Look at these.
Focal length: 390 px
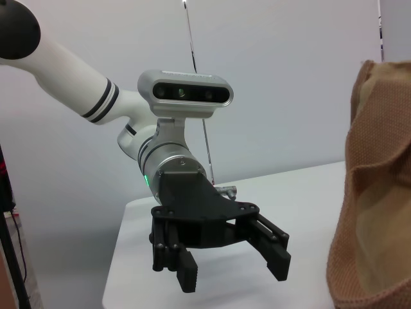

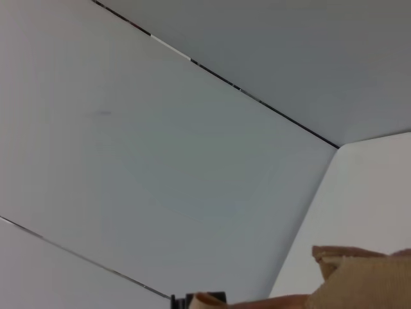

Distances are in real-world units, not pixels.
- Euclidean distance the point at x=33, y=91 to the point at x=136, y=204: 26.0cm
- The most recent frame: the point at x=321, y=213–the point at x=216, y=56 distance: 33.4cm
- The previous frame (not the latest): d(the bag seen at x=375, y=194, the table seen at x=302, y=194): 40.0cm
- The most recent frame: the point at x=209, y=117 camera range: 72.9cm
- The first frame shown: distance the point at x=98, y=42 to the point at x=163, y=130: 39.2cm
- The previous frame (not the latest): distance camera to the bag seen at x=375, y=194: 28.8cm
